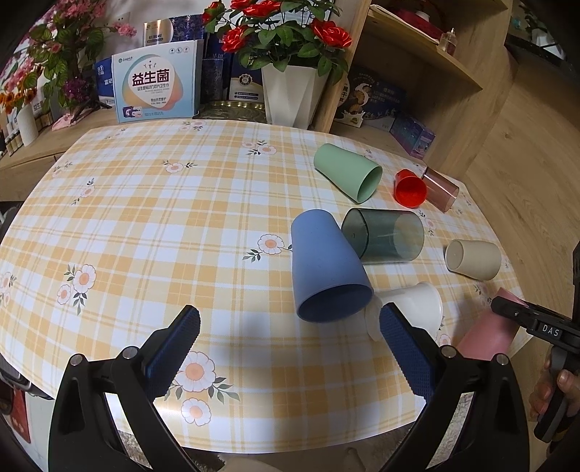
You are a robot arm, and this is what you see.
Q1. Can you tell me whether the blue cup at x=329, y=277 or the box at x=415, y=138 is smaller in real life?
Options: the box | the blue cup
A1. the blue cup

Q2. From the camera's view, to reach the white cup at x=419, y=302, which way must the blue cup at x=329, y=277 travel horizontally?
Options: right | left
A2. right

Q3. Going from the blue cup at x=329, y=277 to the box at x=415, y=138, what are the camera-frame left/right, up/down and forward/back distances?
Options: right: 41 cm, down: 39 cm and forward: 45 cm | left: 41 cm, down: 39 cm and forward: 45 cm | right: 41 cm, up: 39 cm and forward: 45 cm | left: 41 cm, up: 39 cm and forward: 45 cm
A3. right: 41 cm, up: 39 cm and forward: 45 cm

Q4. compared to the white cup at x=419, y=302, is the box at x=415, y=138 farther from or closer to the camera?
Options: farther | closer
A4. farther

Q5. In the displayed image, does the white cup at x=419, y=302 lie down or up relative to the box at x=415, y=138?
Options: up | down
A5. down

